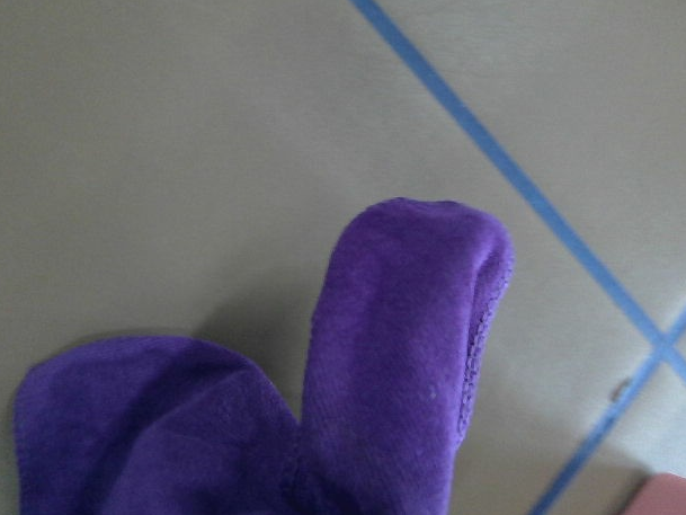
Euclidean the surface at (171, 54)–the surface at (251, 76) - 1.5 inches.
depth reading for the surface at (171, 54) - 9.4 inches.
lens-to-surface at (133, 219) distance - 9.2 inches.
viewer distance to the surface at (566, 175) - 11.5 inches.
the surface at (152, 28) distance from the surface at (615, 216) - 10.4 inches.
